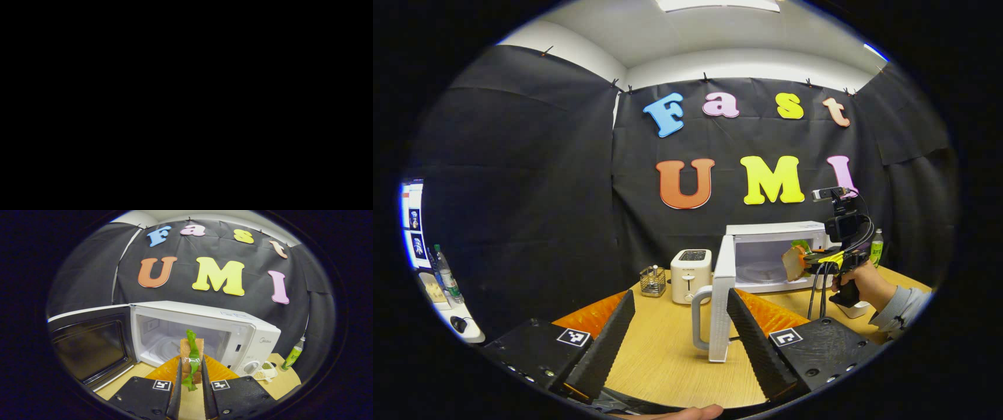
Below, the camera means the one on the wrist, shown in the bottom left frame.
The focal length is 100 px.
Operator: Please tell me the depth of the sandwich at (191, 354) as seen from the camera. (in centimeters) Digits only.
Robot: 12.5
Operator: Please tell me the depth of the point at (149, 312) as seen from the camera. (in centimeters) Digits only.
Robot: 24.8
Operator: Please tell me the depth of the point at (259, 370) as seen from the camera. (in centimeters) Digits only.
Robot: 25.4
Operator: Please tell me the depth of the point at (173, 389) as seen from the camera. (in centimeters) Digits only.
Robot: 6.1
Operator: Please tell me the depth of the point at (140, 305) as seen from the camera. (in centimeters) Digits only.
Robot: 25.4
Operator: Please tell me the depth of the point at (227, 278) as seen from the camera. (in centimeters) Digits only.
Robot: 56.8
